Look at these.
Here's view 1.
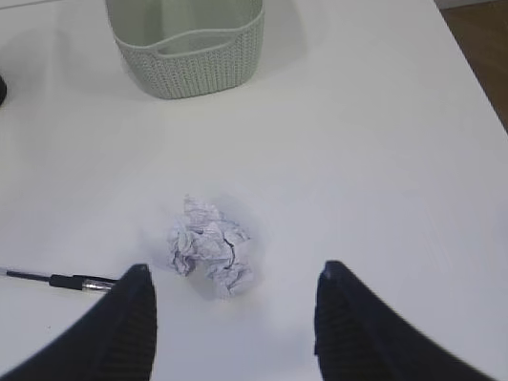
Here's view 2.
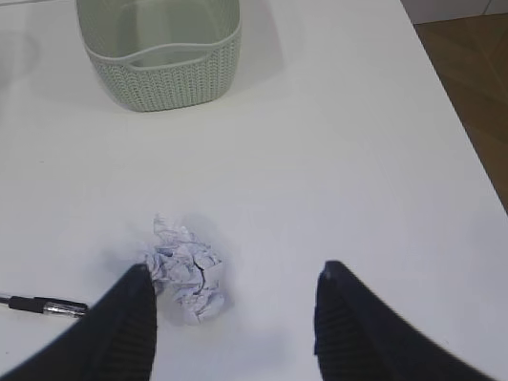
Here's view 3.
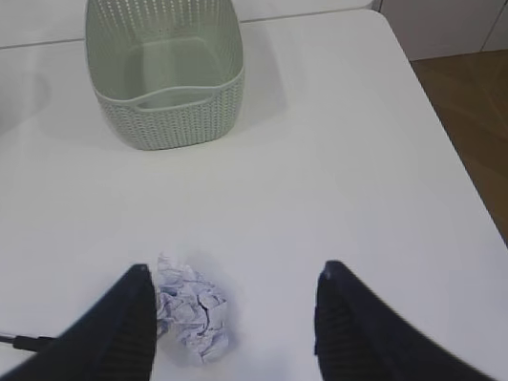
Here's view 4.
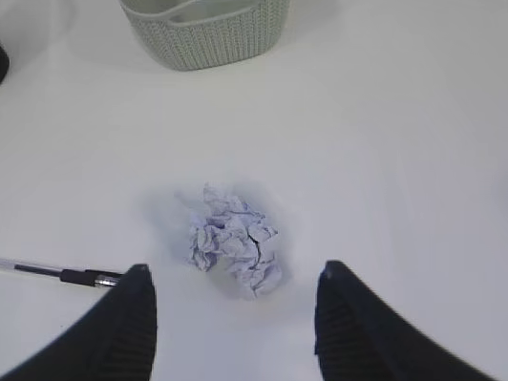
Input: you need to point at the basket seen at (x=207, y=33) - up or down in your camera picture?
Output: Up.
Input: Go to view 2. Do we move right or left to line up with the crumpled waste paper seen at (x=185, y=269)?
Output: Left.
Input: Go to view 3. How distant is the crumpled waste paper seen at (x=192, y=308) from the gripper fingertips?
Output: 25.8 centimeters.
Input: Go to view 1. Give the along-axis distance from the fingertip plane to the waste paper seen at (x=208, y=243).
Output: 22.2 centimeters.
